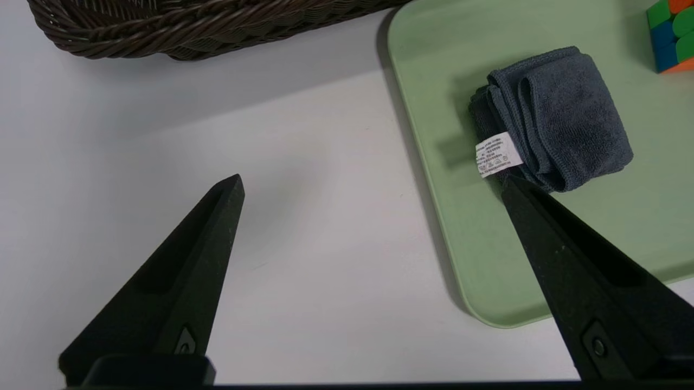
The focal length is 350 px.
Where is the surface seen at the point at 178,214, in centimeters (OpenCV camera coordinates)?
(-13.8, 1.4, 28.5)

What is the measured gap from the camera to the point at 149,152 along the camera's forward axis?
28.9 cm

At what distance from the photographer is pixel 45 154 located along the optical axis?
29.0 cm

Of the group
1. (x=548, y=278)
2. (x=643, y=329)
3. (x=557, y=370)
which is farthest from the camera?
(x=557, y=370)

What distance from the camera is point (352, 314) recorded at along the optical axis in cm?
27.7

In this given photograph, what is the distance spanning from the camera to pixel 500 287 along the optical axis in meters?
0.274

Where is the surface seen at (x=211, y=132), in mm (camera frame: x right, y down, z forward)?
(-112, -53, 289)

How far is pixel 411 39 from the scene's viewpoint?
28.8 centimetres

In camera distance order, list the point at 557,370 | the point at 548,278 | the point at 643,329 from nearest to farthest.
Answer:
1. the point at 643,329
2. the point at 548,278
3. the point at 557,370

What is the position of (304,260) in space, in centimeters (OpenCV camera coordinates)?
(-3.3, 5.0, 28.0)

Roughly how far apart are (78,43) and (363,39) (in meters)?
0.197

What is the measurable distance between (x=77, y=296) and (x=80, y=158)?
0.371ft

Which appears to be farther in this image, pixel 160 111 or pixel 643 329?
pixel 160 111

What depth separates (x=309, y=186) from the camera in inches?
11.19

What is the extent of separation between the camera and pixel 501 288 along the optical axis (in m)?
0.274

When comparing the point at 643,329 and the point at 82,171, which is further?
the point at 82,171

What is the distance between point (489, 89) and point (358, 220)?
137 mm

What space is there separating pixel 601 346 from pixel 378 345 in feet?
0.714

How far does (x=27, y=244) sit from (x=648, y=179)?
1.667 ft

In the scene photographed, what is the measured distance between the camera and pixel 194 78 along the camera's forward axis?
0.292 metres

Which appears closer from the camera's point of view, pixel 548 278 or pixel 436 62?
pixel 548 278

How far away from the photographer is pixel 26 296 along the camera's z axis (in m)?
0.283

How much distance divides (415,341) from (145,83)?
308 millimetres
